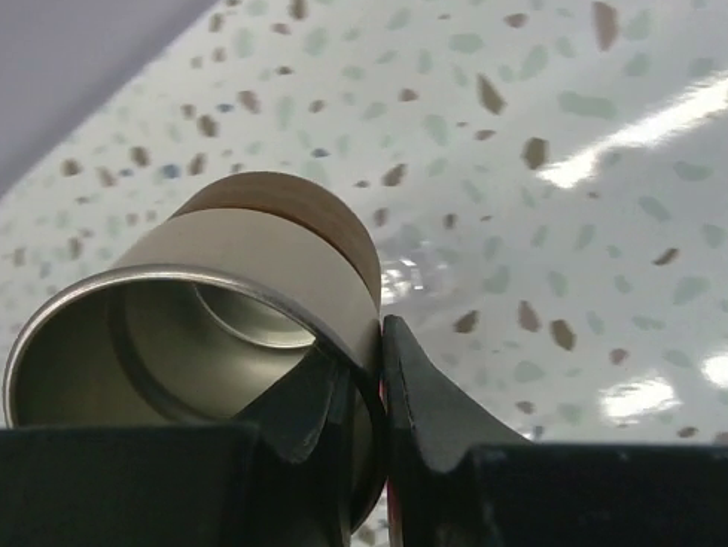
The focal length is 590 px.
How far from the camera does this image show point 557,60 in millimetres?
334

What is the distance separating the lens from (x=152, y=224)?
47.3cm

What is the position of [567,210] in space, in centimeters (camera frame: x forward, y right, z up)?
(34.6, 12.2, 3.7)

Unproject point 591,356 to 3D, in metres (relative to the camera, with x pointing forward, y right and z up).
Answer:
(0.356, 0.139, -0.051)

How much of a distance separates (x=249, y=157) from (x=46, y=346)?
1.058 ft

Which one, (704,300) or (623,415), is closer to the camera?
(704,300)

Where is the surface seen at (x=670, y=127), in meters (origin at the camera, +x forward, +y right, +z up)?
(0.317, 0.170, 0.081)

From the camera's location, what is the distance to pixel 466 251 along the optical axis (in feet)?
1.231

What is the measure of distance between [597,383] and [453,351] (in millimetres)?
92

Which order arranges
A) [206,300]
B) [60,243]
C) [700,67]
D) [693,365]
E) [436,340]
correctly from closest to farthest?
[206,300] → [700,67] → [693,365] → [436,340] → [60,243]

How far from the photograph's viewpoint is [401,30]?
367 mm

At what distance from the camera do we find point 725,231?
12.42 inches

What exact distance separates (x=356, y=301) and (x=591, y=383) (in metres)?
0.278

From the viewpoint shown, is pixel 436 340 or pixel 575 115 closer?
pixel 575 115

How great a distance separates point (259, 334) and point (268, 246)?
0.064 meters

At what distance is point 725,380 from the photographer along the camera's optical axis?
0.329m

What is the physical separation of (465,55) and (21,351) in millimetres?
310

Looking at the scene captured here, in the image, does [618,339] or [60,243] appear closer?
[618,339]

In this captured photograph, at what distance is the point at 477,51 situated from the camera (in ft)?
1.151

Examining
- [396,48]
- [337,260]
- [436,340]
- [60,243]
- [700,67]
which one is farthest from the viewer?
[60,243]

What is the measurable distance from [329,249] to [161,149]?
370mm

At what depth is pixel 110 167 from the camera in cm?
48.0

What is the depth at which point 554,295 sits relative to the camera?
0.358 m
